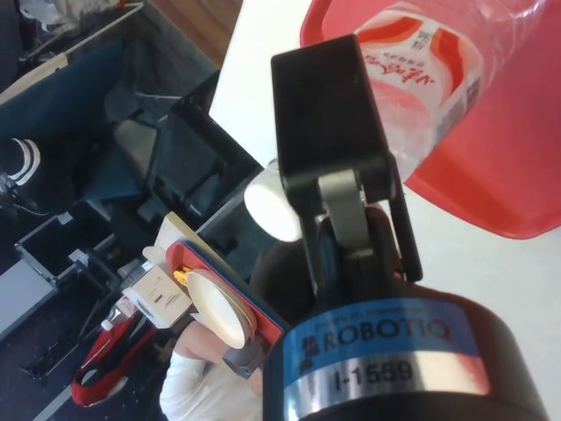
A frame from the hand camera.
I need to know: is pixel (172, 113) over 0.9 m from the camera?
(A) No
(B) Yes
B
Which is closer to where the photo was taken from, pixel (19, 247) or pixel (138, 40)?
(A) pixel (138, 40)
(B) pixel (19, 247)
A
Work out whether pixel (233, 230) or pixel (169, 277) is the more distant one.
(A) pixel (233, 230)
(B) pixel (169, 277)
A
